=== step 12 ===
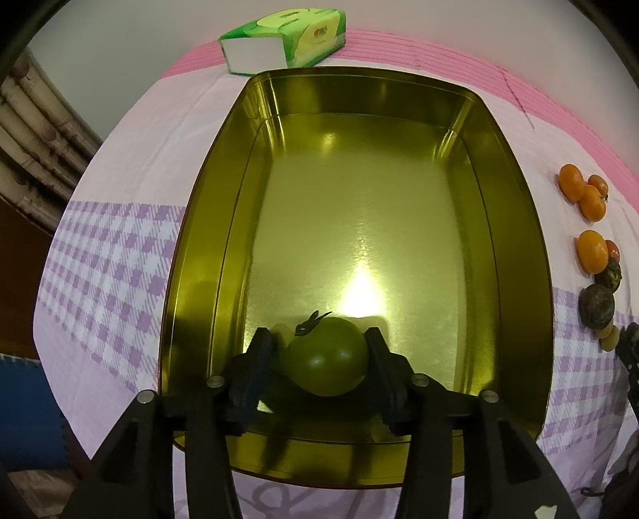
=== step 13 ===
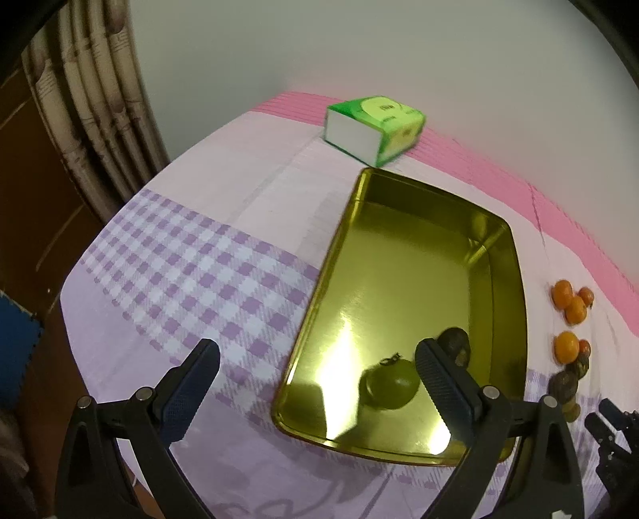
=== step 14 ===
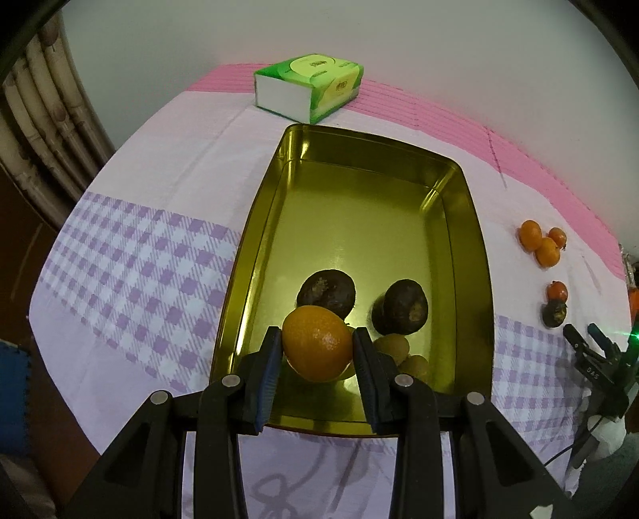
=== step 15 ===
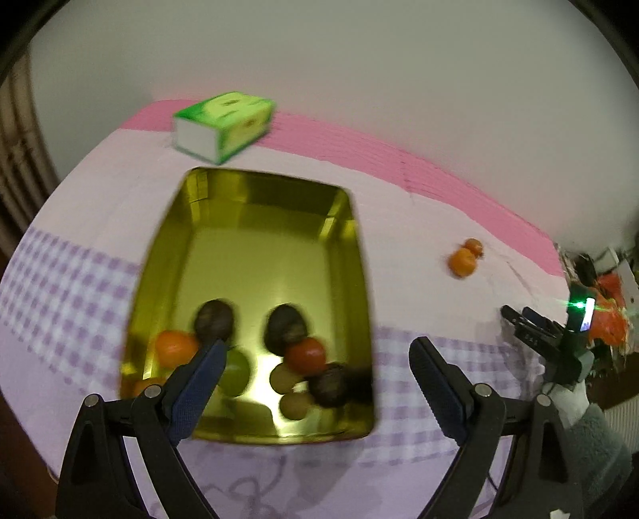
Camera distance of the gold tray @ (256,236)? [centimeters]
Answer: 24.5 cm
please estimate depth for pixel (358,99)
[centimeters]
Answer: 37.6 cm
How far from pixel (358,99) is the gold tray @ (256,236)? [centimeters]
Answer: 34.3 cm
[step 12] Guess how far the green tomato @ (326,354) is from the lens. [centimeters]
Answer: 9.8 cm
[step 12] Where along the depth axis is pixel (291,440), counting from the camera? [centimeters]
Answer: 11.1 cm
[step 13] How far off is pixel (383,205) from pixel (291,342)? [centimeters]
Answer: 17.2 cm
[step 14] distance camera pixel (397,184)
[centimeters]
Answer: 23.7 cm
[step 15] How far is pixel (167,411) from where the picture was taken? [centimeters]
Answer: 5.8 cm
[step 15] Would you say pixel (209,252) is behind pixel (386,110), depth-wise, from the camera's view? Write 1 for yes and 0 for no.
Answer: 0
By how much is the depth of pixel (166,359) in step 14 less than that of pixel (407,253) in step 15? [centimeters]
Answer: 14.4 cm
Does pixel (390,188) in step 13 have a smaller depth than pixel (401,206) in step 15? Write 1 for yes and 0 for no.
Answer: 1
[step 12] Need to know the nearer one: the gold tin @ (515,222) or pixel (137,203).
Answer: the gold tin @ (515,222)
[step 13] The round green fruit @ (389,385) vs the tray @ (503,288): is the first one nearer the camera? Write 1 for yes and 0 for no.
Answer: 1
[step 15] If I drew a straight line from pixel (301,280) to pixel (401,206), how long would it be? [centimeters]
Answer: 20.7 cm
